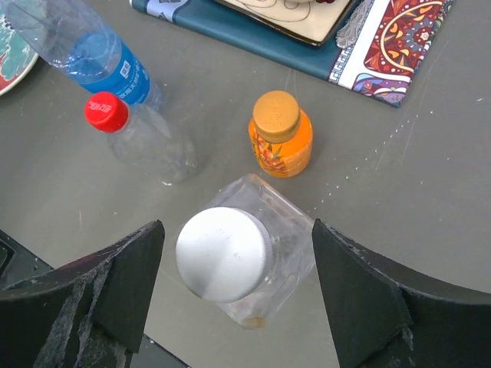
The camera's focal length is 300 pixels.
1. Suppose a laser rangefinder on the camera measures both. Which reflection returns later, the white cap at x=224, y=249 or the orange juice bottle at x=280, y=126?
The orange juice bottle.
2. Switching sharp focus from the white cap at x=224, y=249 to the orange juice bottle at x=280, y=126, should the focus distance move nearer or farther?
Farther.
